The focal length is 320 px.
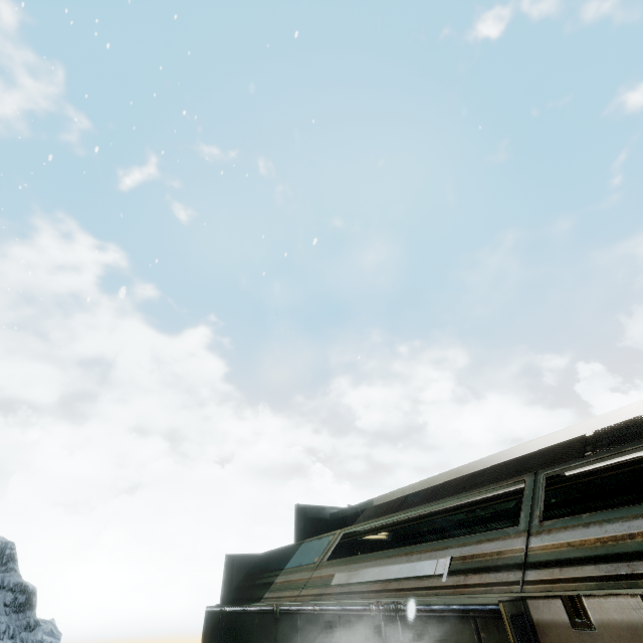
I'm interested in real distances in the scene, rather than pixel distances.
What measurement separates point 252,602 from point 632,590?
6003mm

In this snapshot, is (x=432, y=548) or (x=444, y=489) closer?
(x=432, y=548)

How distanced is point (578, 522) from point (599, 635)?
0.73 meters

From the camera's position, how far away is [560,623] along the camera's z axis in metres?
2.05

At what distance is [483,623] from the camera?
2.22 m

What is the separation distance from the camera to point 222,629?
227 inches

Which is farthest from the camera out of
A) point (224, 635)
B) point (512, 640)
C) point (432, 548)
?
point (224, 635)

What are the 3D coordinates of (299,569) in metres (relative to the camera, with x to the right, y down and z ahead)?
(-0.37, 4.19, 5.44)

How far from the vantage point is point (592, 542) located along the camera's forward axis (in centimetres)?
225

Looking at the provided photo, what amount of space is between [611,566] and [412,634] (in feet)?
5.29

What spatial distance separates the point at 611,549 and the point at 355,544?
810 centimetres

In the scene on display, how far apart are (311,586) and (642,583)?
13.5 ft

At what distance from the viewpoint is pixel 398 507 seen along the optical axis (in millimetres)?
6379

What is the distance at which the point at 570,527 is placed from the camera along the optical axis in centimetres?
247

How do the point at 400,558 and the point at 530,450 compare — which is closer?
the point at 400,558

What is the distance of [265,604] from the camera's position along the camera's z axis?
15.6 ft

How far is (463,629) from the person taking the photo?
7.60 feet

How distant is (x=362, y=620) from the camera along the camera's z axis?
313 cm

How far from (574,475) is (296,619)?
3.69 m

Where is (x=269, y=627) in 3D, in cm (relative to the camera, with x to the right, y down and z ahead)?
(-72, 427, 448)

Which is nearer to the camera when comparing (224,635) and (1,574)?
(224,635)

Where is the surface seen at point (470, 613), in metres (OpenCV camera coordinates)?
(1.07, 2.10, 2.31)

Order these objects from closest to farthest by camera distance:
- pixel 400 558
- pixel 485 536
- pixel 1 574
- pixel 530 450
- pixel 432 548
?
pixel 485 536 < pixel 432 548 < pixel 400 558 < pixel 530 450 < pixel 1 574
